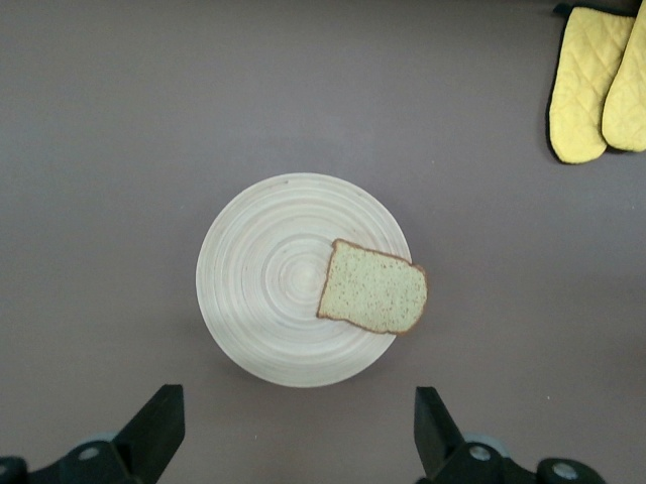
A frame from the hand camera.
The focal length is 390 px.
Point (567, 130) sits 23 inches from the camera.
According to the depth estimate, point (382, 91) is 22 inches from the camera.
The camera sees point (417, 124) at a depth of 23 inches.
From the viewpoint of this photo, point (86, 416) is 22 inches away.
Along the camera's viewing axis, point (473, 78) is 23 inches out.
